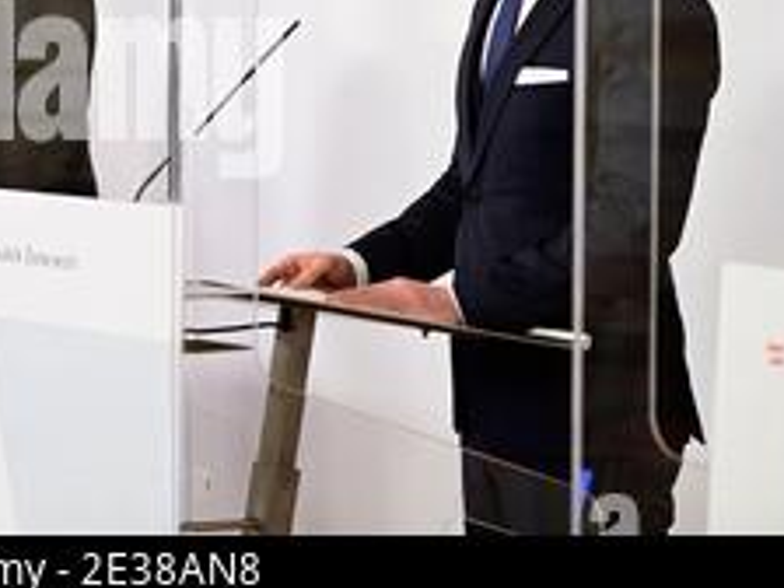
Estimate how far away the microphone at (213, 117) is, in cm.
291.8
